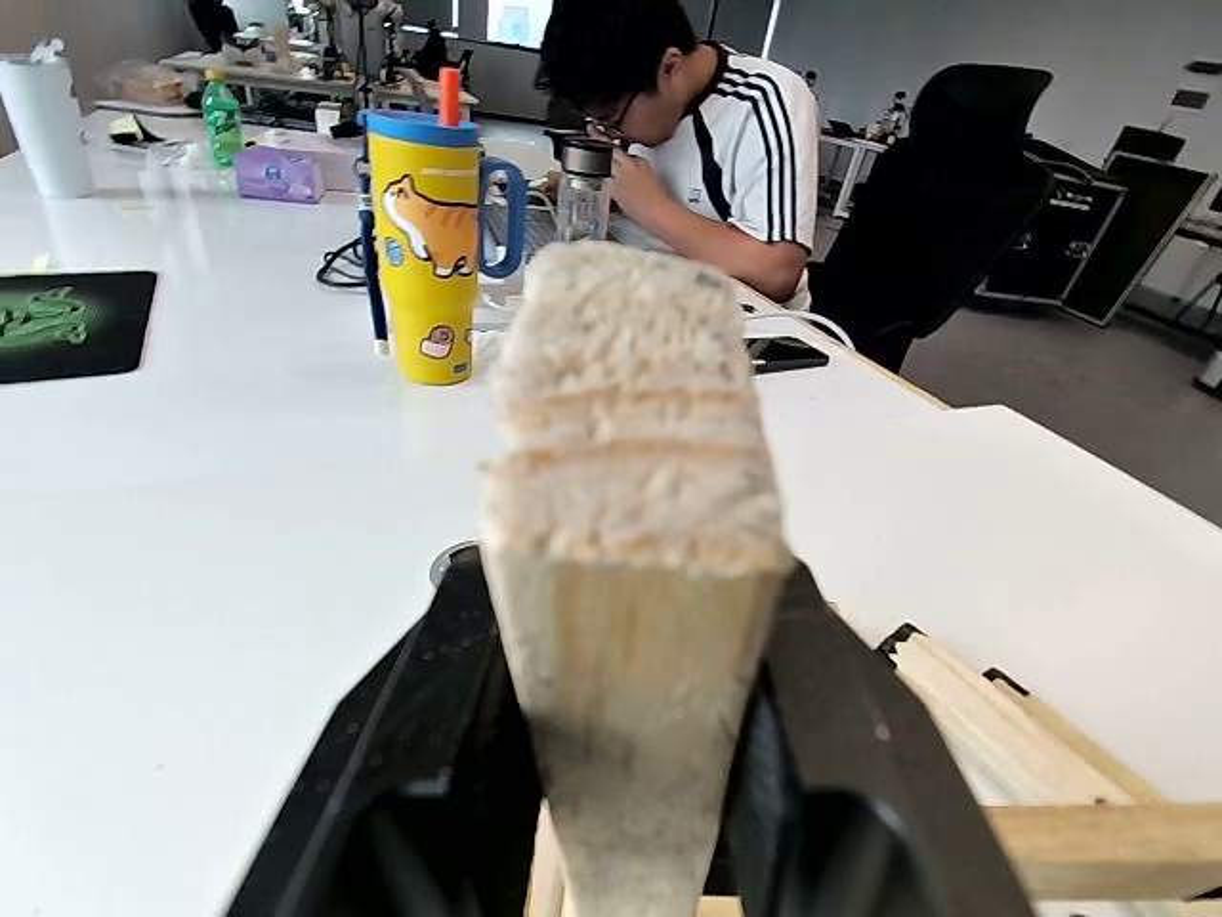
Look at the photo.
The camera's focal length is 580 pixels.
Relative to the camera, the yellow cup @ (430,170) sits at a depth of 17.5 inches.
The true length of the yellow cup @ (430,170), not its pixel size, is 8.2 inches.
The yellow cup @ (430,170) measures 5.3 inches across.
